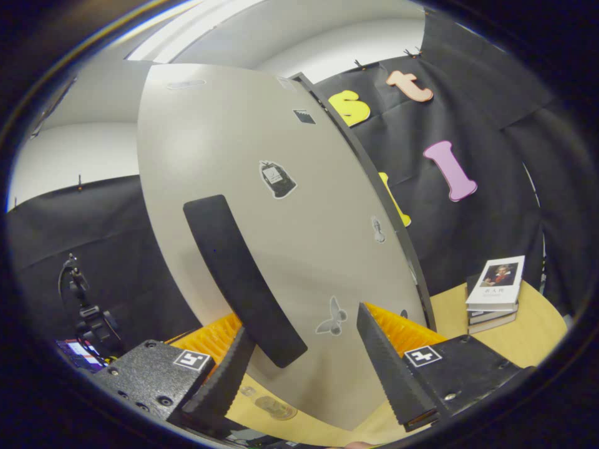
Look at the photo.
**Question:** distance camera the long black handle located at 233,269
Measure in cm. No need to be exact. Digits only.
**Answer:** 12

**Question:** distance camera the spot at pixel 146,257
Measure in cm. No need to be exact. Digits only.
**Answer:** 57

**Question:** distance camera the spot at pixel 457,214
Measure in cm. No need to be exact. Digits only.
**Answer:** 56

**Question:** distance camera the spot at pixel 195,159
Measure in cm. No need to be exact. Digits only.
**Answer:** 14

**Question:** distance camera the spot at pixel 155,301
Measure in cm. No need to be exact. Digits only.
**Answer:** 53

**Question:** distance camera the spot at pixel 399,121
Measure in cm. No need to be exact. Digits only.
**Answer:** 64

